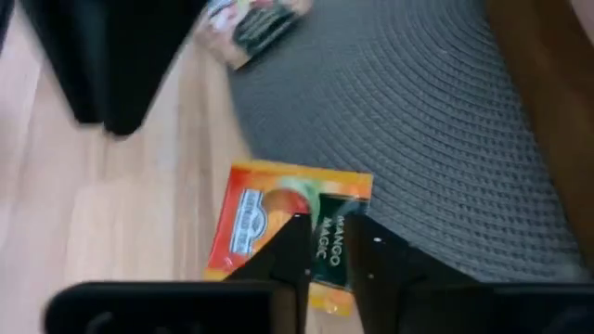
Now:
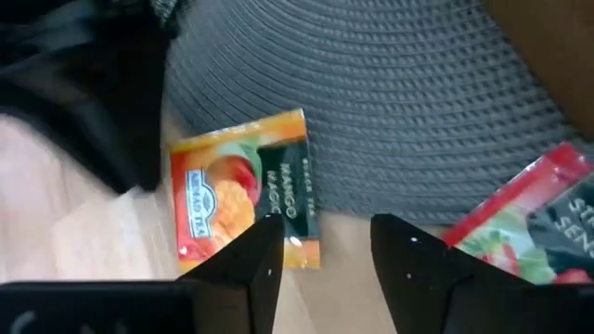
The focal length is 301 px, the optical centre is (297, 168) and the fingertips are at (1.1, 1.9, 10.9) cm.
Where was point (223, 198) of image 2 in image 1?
[274, 225]
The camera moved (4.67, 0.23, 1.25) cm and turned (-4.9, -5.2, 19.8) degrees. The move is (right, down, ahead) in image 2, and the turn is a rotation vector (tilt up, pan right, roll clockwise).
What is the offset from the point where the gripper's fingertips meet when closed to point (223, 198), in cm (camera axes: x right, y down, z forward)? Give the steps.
Match in image 1: (274, 225)
Lens distortion: small
Without the rotation = (274, 225) rotated by (4.9, 5.2, -19.8) degrees = (317, 199)
Shift in x = 317 - 223 = 94 px
Pixels from centre = 317 - 297 = 20 px
Depth = (focal length * move right - pixels from centre * move ahead) / shift = (301 * 4.67 - 20 * 1.25) / 94 = (1405.67 - 25) / 94 = 1380.67 / 94 = 14.7 cm
Right of the camera = (x - centre x) * depth / focal length = (223 - 297) * 14.7 / 301 = -3.6 cm
Down from the camera = (y - centre y) * depth / focal length = (198 - 168) * 14.7 / 301 = 1.5 cm
From the fingertips = (right, down, depth) - fingertips = (-3.6, 1.5, 14.7) - (1.1, 1.9, 10.9) = (-4.7, -0.4, 3.8) cm
Between the fingers? no
